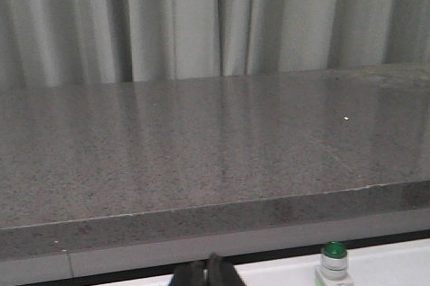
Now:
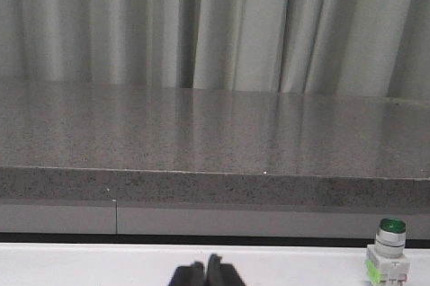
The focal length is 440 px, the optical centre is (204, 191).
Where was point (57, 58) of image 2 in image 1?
out of view
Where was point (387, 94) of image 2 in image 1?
[328, 63]
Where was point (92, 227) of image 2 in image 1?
[46, 276]
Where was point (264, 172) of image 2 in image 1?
[211, 201]
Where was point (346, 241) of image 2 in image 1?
[296, 251]
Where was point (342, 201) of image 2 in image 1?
[288, 218]
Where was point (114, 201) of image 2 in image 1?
[65, 251]
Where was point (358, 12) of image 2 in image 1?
out of view
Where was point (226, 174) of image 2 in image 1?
[173, 210]
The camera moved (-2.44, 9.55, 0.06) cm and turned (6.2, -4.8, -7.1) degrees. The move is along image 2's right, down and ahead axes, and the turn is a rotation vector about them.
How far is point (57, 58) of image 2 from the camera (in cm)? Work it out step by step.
In image 1: out of view, so can't triangulate
Estimated depth ≈ 105.3 cm
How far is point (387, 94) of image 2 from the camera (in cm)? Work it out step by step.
In image 1: (328, 63)
Lens distortion: small
With the camera's turn undone = (328, 63) rotated by (-6.2, 4.8, 7.1) degrees = (378, 129)
Shift in y = 129 − 94 = 35 px
Pixels from centre = 129 − 191 = -62 px
Depth = (focal length × move down − pixels from centre × move ahead) ÷ shift = (440 × 9.55 − (-62) × 0.06) ÷ 35 = (4202 − (-3.72)) ÷ 35 = 4205.72 ÷ 35 = 120.2 cm
